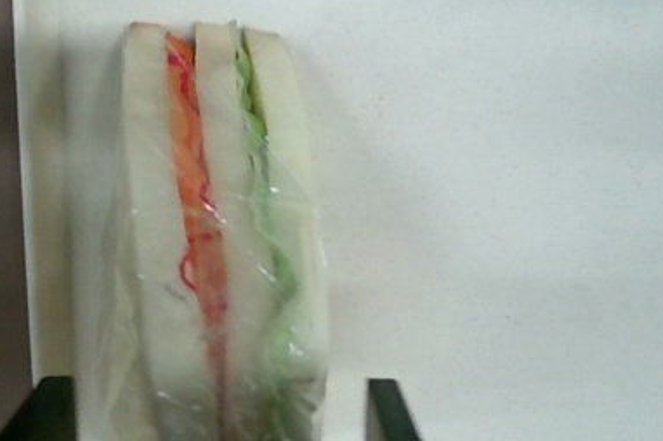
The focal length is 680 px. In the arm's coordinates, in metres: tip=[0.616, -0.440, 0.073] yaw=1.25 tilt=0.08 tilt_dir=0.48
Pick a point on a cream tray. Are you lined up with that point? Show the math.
Cream tray: pixel (549, 195)
Spot straight below the gripper: (223, 401)
Gap right in the image ≈ 0.113 m
Gap up in the image ≈ 0.032 m
Image right, in the arm's axes = (cos(yaw), sin(yaw)) = (cos(1.25), sin(1.25)) = (0.315, 0.949)
Image up, in the arm's axes = (-sin(yaw), cos(yaw)) = (-0.949, 0.315)
Move = gap right · image right + gap up · image up = 0.113 · (0.315, 0.949) + 0.032 · (-0.949, 0.315) = (0.005, 0.117) m
Goal = tip + move = (0.616, -0.440) + (0.005, 0.117) = (0.621, -0.323) m
Distance to move = √(0.005² + 0.117²) = 0.117 m
Lined up (within 0.02 m)? 0.117 ≥ 0.02, so no
